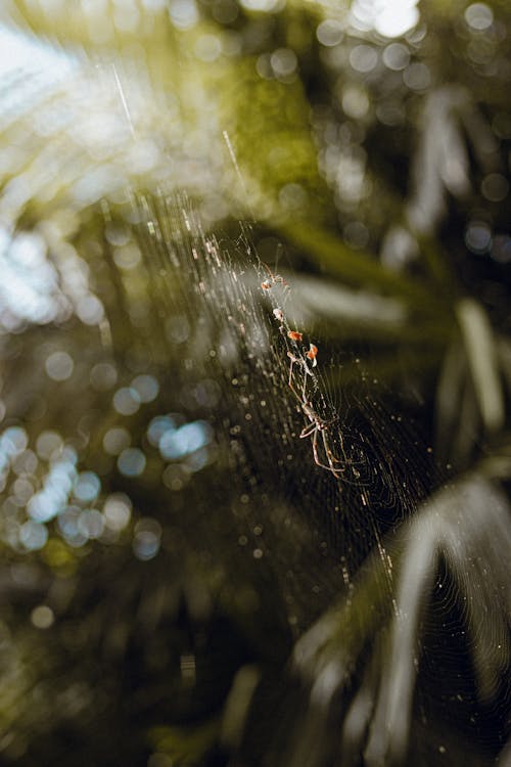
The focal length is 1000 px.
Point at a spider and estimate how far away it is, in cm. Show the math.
Location: (314, 420)
Edges: (290, 352), (335, 477)
Apparent size = √((335 - 290)² + (477 - 352)²) = 133 px
Physical size ≈ 8.0 cm
Depth = focal length × physical size / apparent size = 1000 × 8.0 / 133 = 60.2 cm
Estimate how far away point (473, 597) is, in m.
0.626
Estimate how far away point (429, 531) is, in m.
0.674
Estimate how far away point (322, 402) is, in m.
0.593
